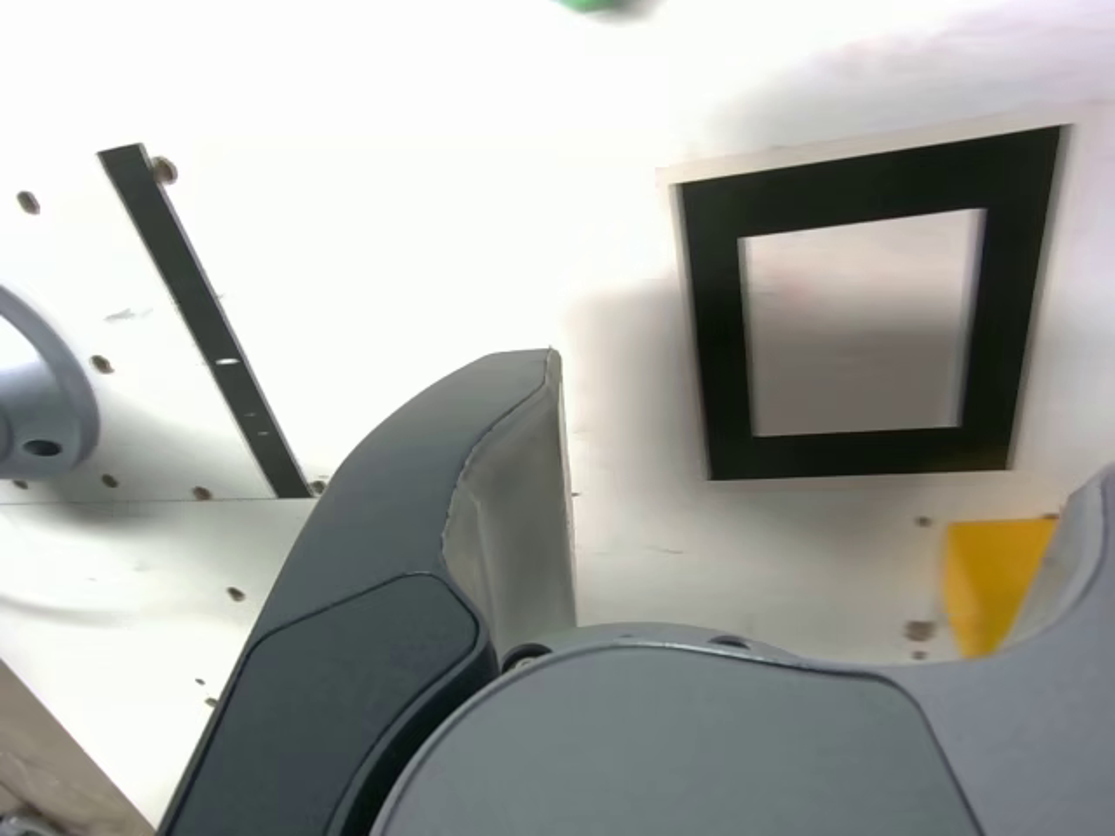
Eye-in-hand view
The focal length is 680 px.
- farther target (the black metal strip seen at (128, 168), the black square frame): black metal strip
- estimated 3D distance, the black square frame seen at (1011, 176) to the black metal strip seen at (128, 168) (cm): 27.1
